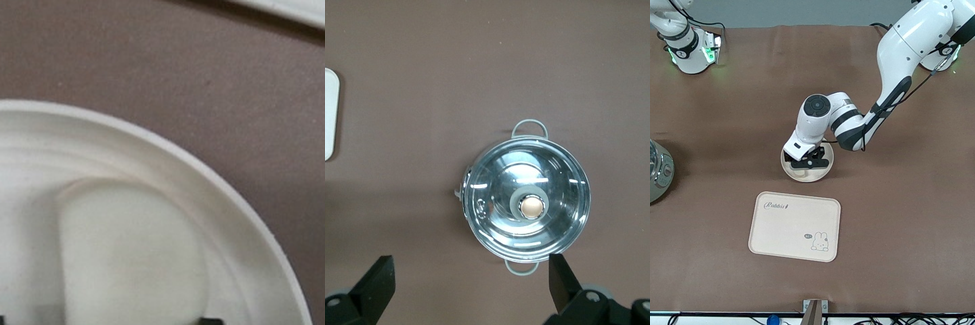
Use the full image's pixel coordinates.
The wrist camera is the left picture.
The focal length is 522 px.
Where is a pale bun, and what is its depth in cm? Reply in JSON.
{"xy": [129, 287], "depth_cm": 14.2}
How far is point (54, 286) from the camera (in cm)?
17.5
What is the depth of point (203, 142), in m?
0.185
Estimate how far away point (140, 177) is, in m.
0.168
